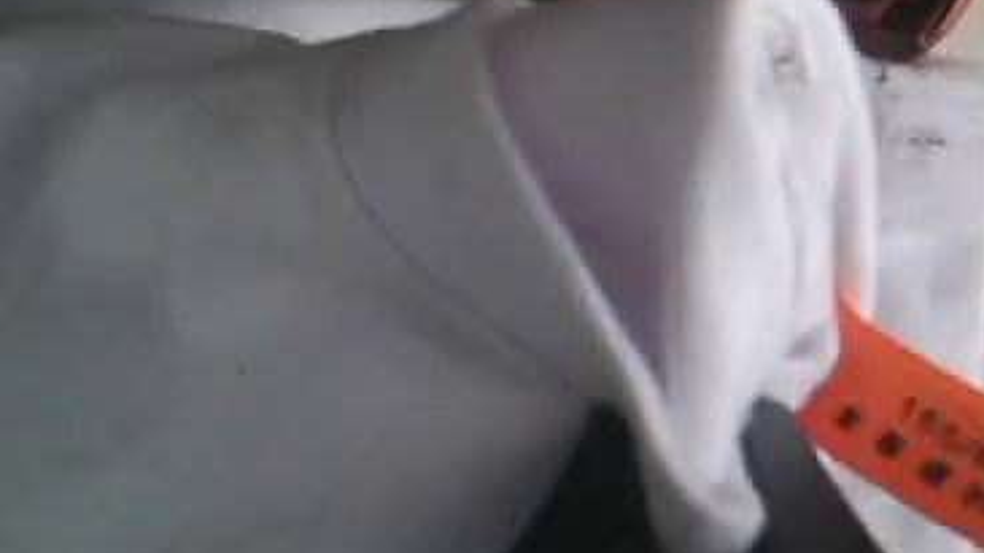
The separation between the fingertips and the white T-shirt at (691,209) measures 2.8 centimetres.
